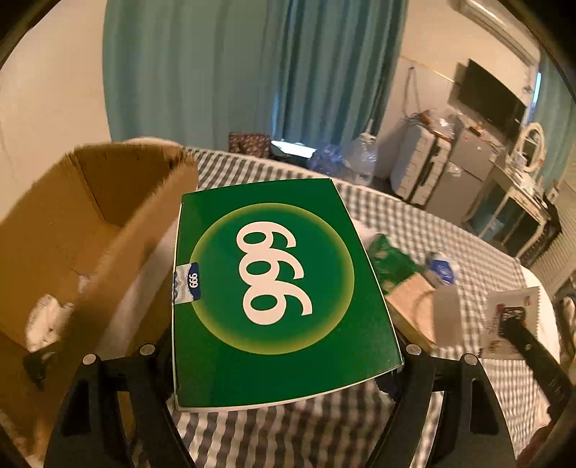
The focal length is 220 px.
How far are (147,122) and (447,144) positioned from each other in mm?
1683

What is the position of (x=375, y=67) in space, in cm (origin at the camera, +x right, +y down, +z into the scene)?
(75.0, -139.4, 119.1)

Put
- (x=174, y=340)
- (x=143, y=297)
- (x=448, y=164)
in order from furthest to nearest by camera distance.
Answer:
(x=448, y=164)
(x=143, y=297)
(x=174, y=340)

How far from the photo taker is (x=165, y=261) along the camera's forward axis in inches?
5.41

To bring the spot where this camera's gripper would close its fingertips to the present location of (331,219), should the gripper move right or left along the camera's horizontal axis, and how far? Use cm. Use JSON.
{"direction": "right", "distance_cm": 2.1}

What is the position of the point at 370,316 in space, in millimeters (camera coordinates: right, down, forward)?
(29, 23, 64)

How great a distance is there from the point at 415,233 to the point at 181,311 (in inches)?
14.97

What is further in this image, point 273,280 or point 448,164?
point 448,164

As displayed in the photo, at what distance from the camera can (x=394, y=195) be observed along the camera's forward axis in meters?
1.531

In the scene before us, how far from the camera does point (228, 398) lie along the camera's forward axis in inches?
1.90

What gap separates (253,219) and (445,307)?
0.247 meters

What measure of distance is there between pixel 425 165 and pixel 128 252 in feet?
5.452

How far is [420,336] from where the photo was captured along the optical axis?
7.73 inches

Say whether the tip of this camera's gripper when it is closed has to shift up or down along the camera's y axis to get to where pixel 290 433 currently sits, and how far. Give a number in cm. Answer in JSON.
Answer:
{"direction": "down", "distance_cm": 13.6}

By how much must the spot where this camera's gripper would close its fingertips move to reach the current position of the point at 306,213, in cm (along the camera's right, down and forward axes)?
(1.1, -4.7, -4.4)

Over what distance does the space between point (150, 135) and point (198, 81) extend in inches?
13.20

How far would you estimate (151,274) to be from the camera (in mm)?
123

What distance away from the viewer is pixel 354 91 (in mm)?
1404

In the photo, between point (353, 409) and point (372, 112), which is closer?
point (353, 409)

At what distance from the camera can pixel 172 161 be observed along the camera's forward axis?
0.169 metres

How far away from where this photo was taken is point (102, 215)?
252 millimetres

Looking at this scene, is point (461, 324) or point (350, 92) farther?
point (350, 92)

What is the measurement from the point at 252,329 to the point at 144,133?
0.853 metres

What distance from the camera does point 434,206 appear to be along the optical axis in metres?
1.379

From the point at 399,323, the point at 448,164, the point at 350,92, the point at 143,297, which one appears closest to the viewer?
the point at 143,297

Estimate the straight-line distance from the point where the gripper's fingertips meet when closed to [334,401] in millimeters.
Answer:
133

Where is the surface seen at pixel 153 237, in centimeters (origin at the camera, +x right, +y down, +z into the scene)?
(-7.8, -0.4, 12.1)
